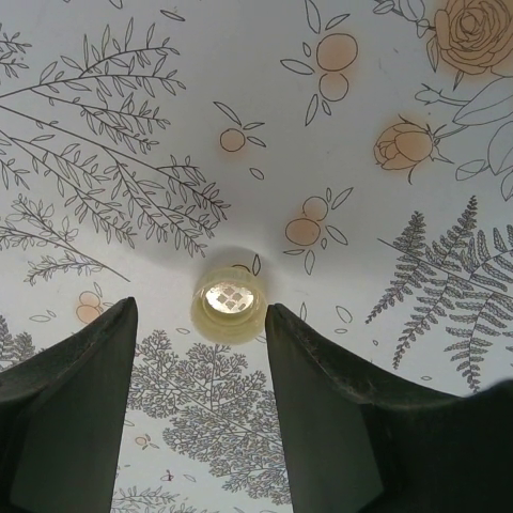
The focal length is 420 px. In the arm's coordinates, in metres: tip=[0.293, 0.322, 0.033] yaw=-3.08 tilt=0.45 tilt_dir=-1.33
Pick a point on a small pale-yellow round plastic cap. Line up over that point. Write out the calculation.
Small pale-yellow round plastic cap: pixel (229, 301)
Where the gripper would land: (205, 283)
Error right in the picture ≈ 0.010 m
Error up in the picture ≈ -0.008 m
Picture right, in the arm's axes = (cos(yaw), sin(yaw)) = (cos(-3.08), sin(-3.08)) = (-0.998, -0.062)
Picture up, in the arm's axes = (-sin(yaw), cos(yaw)) = (0.062, -0.998)
Move = error right * picture right + error up * picture up = 0.010 * (-0.998, -0.062) + (-0.008) * (0.062, -0.998) = (-0.010, 0.007) m
Target = tip + move = (0.293, 0.322) + (-0.010, 0.007) = (0.283, 0.329) m
Length of the move = sqrt((-0.010)^2 + 0.007^2) = 0.012 m
Lined up before the move (within 0.02 m)? 0.012 < 0.02, so yes
